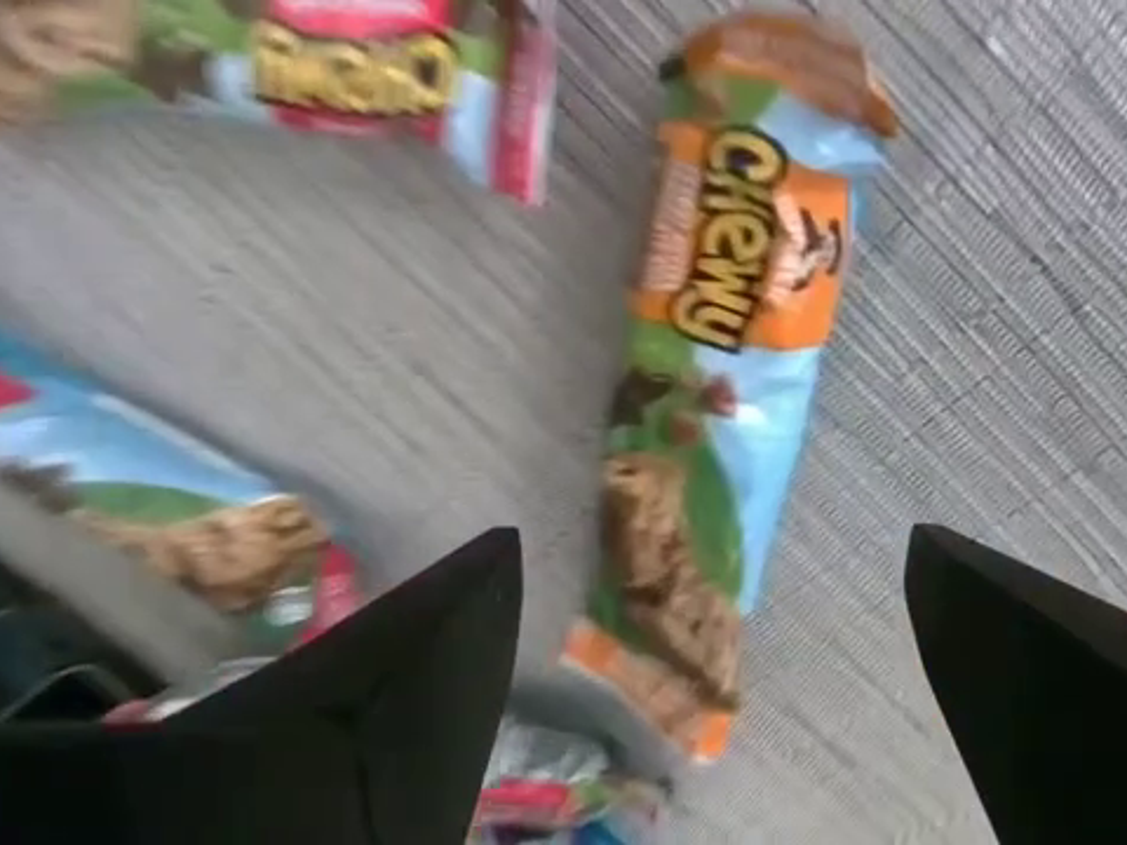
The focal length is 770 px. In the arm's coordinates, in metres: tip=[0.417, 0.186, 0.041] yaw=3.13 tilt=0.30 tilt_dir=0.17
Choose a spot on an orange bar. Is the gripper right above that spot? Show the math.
Orange bar: pixel (700, 374)
Spot straight below the gripper: (746, 471)
Error right in the picture ≈ -0.008 m
Error up in the picture ≈ 0.018 m
Picture right, in the arm's axes = (cos(yaw), sin(yaw)) = (cos(3.13), sin(3.13)) = (-1.000, 0.012)
Picture up, in the arm's axes = (-sin(yaw), cos(yaw)) = (-0.012, -1.000)
Move = error right · picture right + error up · picture up = -0.008 · (-1.000, 0.012) + 0.018 · (-0.012, -1.000) = (0.008, -0.018) m
Target = tip + move = (0.417, 0.186) + (0.008, -0.018) = (0.425, 0.168) m
Distance to move = √(0.008² + (-0.018)²) = 0.01970 m
Lined up (within 0.02 m)? 0.01970 < 0.02, so yes
